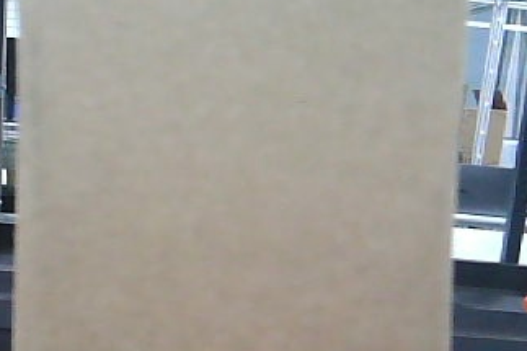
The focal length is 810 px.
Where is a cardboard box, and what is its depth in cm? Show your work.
Location: (232, 257)
Edges: (15, 286), (450, 288)
Apparent span = √((450 − 15)² + (288 − 286)²) = 435 px
Physical span ≈ 5.1 cm
Depth = focal length × physical span / apparent span = 810 × 5.1 / 435 = 9.5 cm
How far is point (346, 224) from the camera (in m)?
0.093
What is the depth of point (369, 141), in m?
0.093
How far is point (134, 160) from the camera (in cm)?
9.2
